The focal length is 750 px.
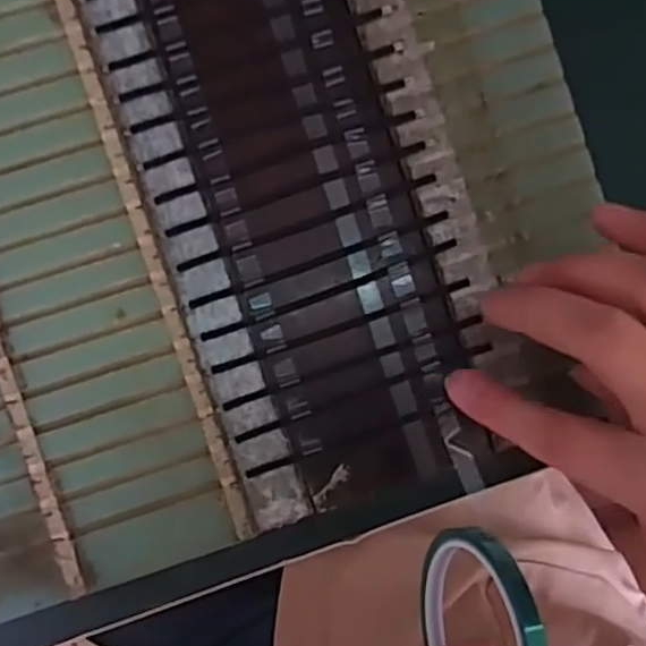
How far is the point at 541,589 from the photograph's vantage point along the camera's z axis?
1.297ft

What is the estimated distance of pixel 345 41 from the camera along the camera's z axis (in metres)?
0.28

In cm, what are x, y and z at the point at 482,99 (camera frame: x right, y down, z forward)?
(5.7, -7.7, 27.4)

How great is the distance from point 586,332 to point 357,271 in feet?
0.30

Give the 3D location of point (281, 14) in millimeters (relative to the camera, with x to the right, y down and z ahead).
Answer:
(-13, -104, 276)

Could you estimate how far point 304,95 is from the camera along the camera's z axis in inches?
10.75

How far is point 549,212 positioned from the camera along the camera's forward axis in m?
0.27

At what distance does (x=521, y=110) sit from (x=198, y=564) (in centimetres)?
19.6

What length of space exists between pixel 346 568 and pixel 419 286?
0.640ft

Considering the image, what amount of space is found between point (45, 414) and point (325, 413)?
9.3 centimetres

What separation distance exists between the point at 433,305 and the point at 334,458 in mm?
64

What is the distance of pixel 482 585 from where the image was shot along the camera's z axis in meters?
0.38

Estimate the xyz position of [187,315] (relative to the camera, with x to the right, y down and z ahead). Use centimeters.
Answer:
(-4.5, -0.1, 26.4)

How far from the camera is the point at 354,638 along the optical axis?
0.37 m

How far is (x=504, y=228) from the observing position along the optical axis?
10.59 inches

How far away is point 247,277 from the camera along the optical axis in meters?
0.27

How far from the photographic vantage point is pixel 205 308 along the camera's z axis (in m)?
0.27

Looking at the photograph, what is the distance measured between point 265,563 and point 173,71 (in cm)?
17.2
